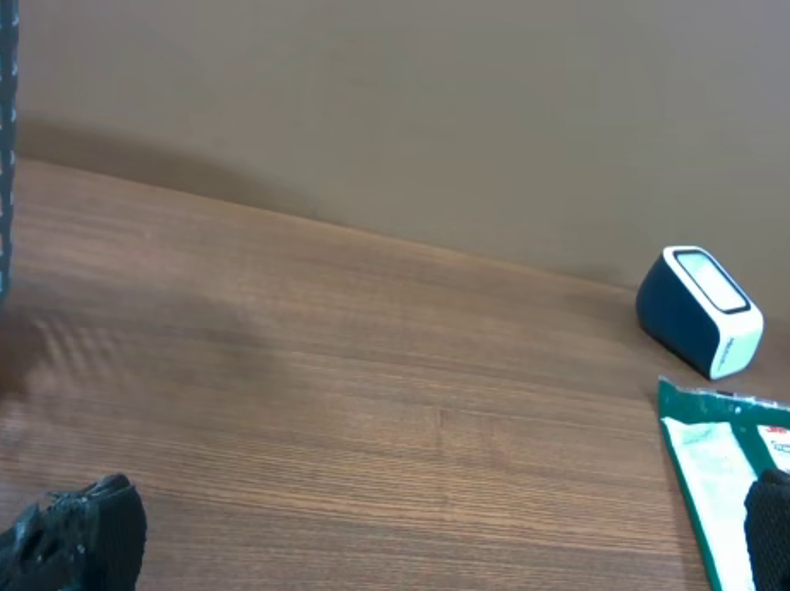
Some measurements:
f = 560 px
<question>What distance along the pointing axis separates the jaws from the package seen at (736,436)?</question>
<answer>Estimated 27.2 cm.</answer>
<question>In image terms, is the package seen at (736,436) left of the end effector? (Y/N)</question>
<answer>N</answer>
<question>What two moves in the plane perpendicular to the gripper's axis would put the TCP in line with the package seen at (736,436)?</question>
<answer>Shift 21.7 cm to the right and 20.6 cm down.</answer>
